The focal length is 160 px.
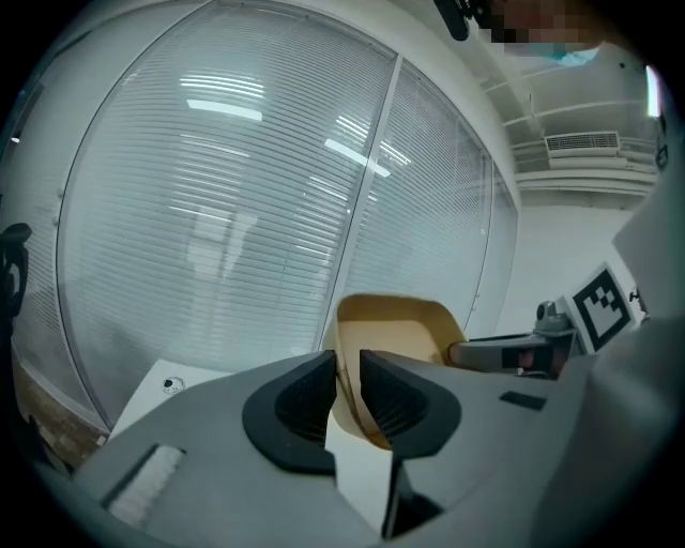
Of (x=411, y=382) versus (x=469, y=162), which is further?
(x=469, y=162)

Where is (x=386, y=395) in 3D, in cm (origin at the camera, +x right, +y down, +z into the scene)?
(2.4, 6.9, 7.7)

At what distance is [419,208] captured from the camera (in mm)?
612

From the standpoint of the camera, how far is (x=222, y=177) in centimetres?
32.4

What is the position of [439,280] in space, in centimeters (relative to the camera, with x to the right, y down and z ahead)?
(48.2, 3.7, 74.4)

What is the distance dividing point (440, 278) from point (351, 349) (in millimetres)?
772

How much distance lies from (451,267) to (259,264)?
2.889 feet

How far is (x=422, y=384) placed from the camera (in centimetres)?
6.1

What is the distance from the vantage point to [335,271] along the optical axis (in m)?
0.509

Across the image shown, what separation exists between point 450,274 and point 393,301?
79.9 centimetres

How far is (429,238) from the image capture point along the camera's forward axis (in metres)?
0.665

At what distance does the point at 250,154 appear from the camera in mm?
341

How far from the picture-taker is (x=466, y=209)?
773 mm

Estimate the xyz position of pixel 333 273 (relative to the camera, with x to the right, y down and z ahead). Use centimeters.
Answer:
(-3.2, 0.0, 50.9)

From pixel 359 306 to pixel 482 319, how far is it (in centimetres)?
145.8

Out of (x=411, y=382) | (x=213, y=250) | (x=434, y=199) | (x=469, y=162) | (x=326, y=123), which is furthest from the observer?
(x=469, y=162)

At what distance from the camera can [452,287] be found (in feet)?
2.652

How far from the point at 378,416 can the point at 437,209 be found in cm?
81.2

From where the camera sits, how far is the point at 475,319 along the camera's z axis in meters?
1.004

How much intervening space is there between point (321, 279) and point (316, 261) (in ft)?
0.196

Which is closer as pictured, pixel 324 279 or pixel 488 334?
pixel 324 279

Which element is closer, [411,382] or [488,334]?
[411,382]

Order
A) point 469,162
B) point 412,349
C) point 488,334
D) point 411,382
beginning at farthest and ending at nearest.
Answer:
point 488,334, point 469,162, point 412,349, point 411,382
